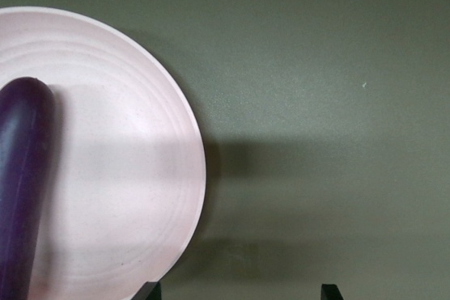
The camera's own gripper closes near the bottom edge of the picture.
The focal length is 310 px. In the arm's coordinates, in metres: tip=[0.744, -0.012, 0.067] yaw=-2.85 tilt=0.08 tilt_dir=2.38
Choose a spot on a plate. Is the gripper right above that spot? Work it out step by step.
Plate: at (126, 191)
Where the gripper would land: (244, 241)
Error right in the picture ≈ -0.084 m
Error up in the picture ≈ 0.042 m
Picture right, in the arm's axes = (cos(yaw), sin(yaw)) = (cos(-2.85), sin(-2.85)) = (-0.958, -0.287)
Picture up, in the arm's axes = (-sin(yaw), cos(yaw)) = (0.287, -0.958)
Move = error right × picture right + error up × picture up = -0.084 × (-0.958, -0.287) + 0.042 × (0.287, -0.958) = (0.093, -0.016) m
New position = tip + move = (0.744, -0.012) + (0.093, -0.016) = (0.837, -0.028) m
Distance to move = √(0.093² + (-0.016)²) = 0.094 m
Lined up (within 0.02 m)? 0.094 ≥ 0.02, so no
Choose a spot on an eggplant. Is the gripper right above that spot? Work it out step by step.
Eggplant: at (27, 104)
Where the gripper would land: (244, 241)
Error right in the picture ≈ -0.124 m
Error up in the picture ≈ 0.102 m
Picture right, in the arm's axes = (cos(yaw), sin(yaw)) = (cos(-2.85), sin(-2.85)) = (-0.958, -0.287)
Picture up, in the arm's axes = (-sin(yaw), cos(yaw)) = (0.287, -0.958)
Move = error right × picture right + error up × picture up = -0.124 × (-0.958, -0.287) + 0.102 × (0.287, -0.958) = (0.148, -0.062) m
New position = tip + move = (0.744, -0.012) + (0.148, -0.062) = (0.892, -0.074) m
Distance to move = √(0.148² + (-0.062)²) = 0.160 m
Lined up (within 0.02 m)? 0.160 ≥ 0.02, so no
